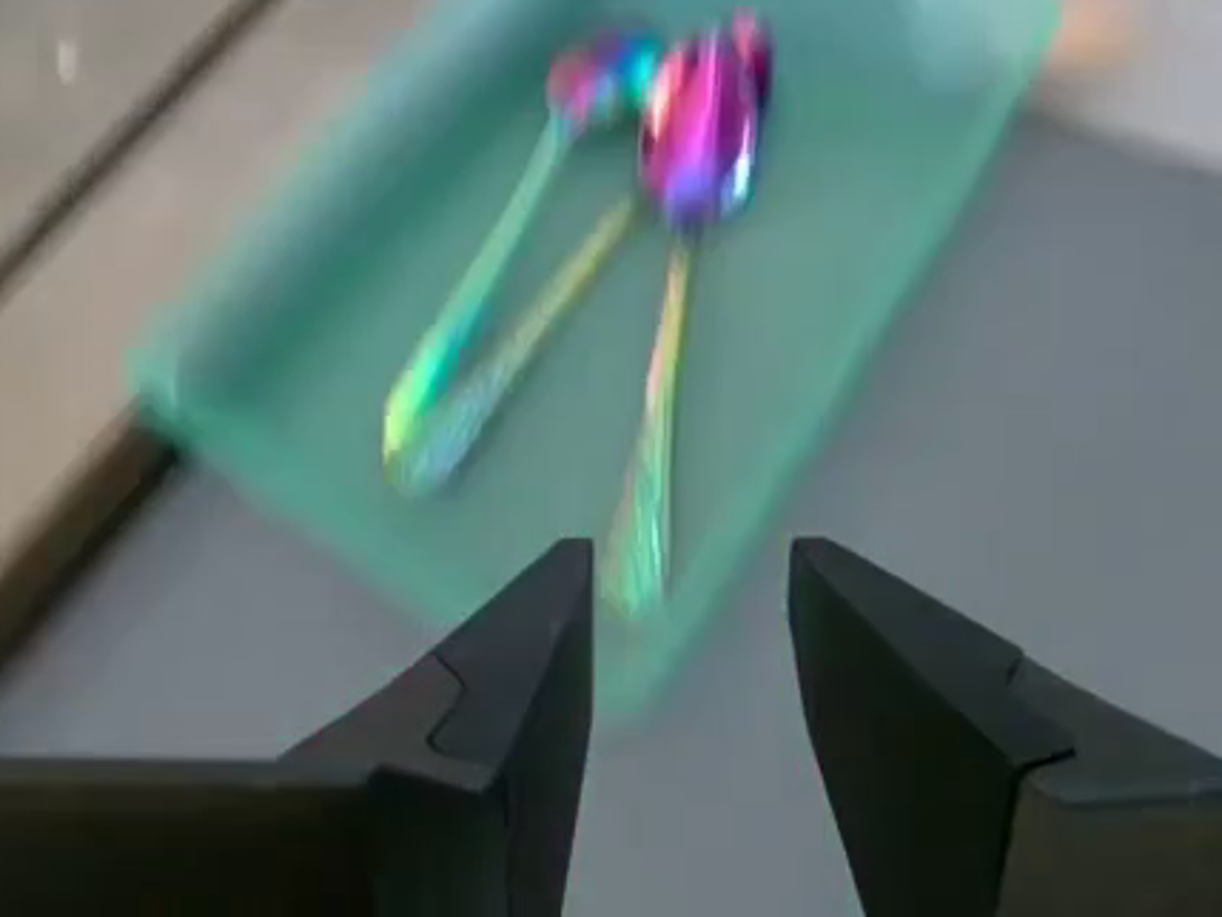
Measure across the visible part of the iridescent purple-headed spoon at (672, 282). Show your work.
Real size: about 20.1 cm
Endpoints: (611, 601), (720, 33)
Size in the image = sqrt((720 - 611)^2 + (601 - 33)^2) = 578 px
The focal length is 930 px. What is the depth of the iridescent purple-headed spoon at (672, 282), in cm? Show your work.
Depth = focal length * real size / size in the image = 930 * 20.1 / 578 = 32.3 cm
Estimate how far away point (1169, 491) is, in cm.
26.9
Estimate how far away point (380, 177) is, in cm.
32.8
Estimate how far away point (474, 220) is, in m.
0.35
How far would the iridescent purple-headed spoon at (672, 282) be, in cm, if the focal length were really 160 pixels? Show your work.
Depth = focal length * real size / size in the image = 160 * 20.1 / 578 = 5.6 cm
